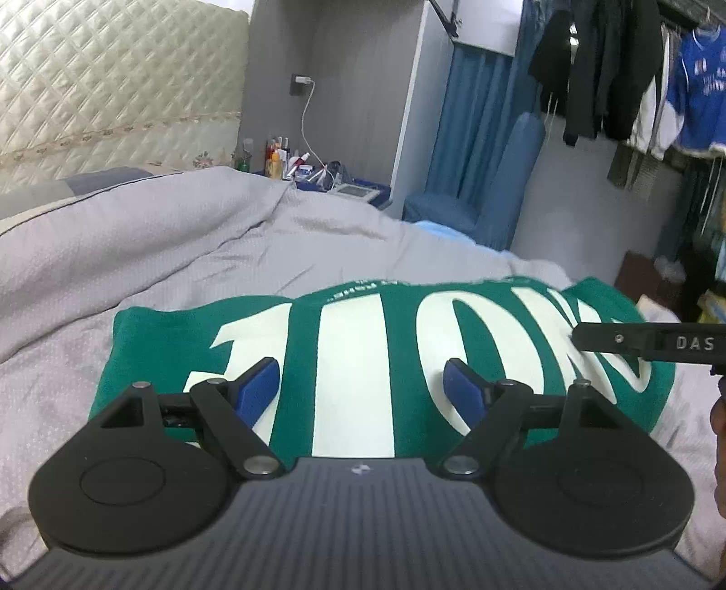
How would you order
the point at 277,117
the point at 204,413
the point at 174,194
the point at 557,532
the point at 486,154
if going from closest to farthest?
the point at 557,532 < the point at 204,413 < the point at 174,194 < the point at 277,117 < the point at 486,154

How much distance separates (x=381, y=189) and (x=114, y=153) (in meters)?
0.965

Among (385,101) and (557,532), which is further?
(385,101)

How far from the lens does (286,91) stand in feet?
3.903

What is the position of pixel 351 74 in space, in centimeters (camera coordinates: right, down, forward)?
(-5.9, -86.4, 120.3)

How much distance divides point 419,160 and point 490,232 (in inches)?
22.67

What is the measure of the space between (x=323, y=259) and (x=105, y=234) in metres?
0.324

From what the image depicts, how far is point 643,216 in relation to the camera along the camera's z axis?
1.627m

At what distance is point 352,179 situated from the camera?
4.459 ft

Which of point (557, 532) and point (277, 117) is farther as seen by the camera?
point (277, 117)

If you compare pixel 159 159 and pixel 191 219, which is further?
pixel 159 159

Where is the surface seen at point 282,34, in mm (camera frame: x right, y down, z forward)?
(-316, -954, 1004)

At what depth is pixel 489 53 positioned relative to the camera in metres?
1.619

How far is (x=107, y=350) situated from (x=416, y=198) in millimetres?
1559

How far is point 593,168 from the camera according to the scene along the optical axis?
5.429 feet

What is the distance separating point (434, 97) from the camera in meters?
1.534

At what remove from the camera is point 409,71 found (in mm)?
1134

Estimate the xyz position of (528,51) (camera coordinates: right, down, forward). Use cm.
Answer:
(95.1, -136.3, 146.6)

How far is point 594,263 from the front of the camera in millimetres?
1890

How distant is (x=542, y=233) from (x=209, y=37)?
6.713 feet

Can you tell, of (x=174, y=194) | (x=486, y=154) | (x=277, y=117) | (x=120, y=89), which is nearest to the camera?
(x=174, y=194)

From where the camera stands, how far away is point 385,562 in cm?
3.7

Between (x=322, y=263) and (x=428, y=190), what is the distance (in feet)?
5.498
